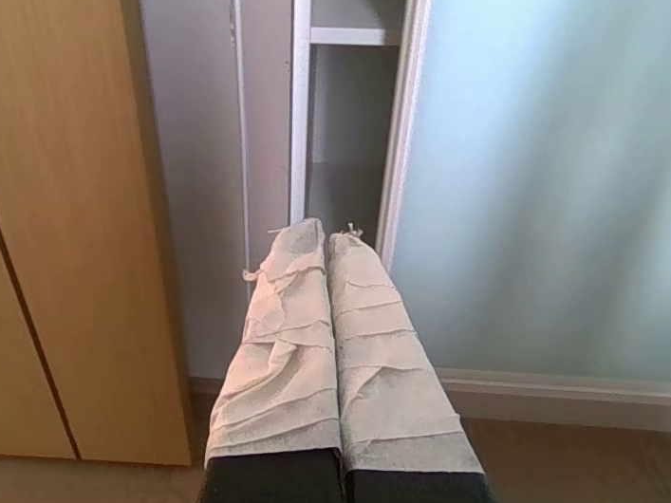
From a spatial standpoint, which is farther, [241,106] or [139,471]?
[139,471]

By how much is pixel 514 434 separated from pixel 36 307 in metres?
0.682

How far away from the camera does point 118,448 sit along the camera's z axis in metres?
0.712

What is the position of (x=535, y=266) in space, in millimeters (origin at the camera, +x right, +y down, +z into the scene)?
(226, 18, 735)

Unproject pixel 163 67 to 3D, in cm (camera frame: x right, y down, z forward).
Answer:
(-15.6, -16.6, 54.4)

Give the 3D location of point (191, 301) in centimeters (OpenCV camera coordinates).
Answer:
(-18.3, 6.3, 75.6)

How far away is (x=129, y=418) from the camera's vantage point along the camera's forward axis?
674 millimetres

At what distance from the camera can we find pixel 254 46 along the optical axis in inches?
21.71

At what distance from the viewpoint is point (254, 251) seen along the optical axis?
0.697m

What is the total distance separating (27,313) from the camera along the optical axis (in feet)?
1.818

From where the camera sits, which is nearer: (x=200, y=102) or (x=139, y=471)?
(x=200, y=102)

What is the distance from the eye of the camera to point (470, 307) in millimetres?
774

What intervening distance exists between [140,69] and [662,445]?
87.4 cm

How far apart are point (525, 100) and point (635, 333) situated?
378mm

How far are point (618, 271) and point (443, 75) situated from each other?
330 millimetres

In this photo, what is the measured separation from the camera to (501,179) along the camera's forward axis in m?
0.660

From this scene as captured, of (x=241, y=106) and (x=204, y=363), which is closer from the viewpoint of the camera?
(x=241, y=106)

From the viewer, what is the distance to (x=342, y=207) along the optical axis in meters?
0.673

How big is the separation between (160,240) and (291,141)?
0.549ft

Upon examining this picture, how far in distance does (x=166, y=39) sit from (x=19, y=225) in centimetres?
20.6

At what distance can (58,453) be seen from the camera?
0.721 m
